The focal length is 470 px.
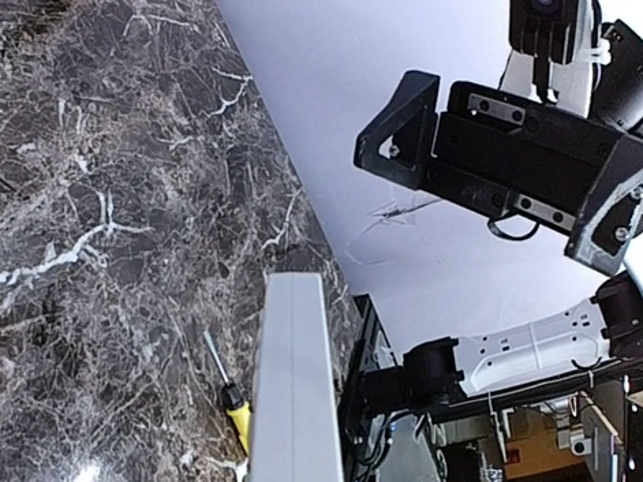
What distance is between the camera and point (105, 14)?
13.93 inches

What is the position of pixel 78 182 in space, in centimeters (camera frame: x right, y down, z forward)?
(-16.1, -4.1, 28.2)

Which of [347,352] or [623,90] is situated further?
[347,352]

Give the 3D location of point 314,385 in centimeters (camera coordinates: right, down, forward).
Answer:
(-0.1, 3.6, 11.3)

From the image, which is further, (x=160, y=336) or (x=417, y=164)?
(x=160, y=336)

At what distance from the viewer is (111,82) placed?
34.0cm

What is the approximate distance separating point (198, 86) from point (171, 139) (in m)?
0.11

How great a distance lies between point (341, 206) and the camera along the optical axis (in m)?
0.75

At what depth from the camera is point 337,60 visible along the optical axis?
65.4 centimetres

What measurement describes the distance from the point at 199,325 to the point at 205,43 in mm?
352

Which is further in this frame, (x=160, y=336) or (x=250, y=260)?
(x=250, y=260)

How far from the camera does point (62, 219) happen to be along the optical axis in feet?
0.85

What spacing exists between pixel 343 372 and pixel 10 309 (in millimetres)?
467

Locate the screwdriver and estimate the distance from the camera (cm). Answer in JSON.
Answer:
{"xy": [234, 415], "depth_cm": 34.8}

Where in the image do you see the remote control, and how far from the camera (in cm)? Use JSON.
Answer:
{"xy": [292, 443], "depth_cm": 9.5}

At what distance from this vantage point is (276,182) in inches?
23.40

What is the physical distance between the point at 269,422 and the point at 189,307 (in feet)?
0.88

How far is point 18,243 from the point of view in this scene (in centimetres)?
22.3

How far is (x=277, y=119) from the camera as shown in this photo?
0.70 meters
